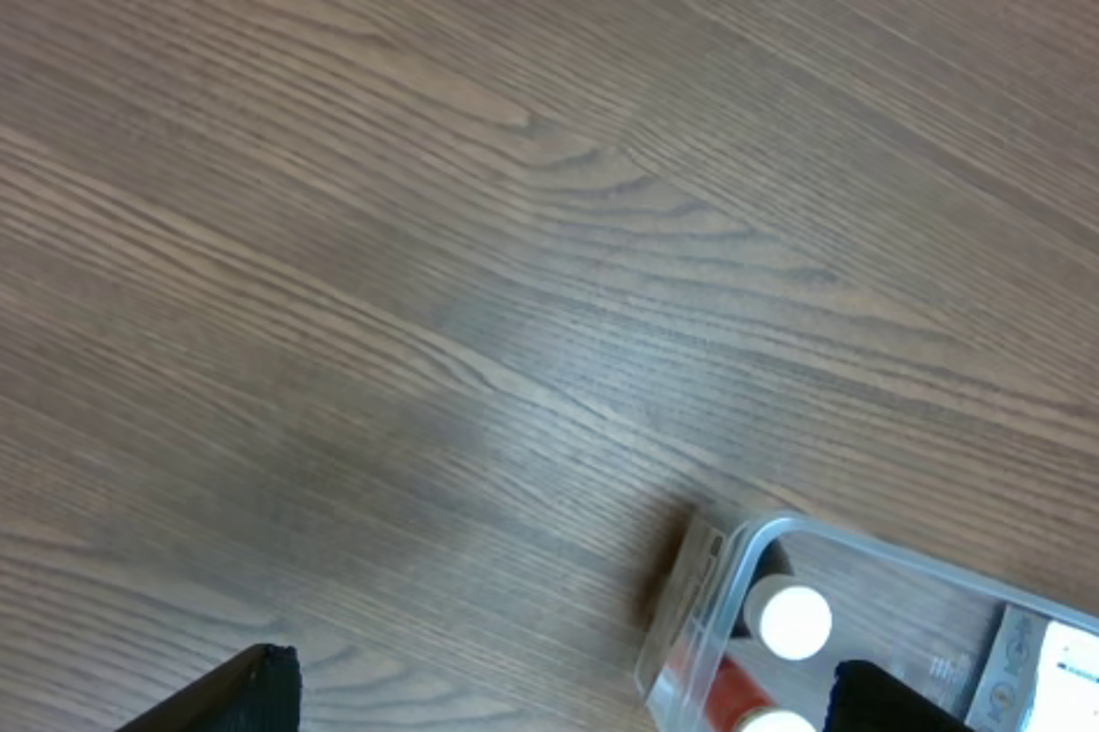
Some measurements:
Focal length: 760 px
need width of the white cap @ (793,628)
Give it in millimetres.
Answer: 29 mm
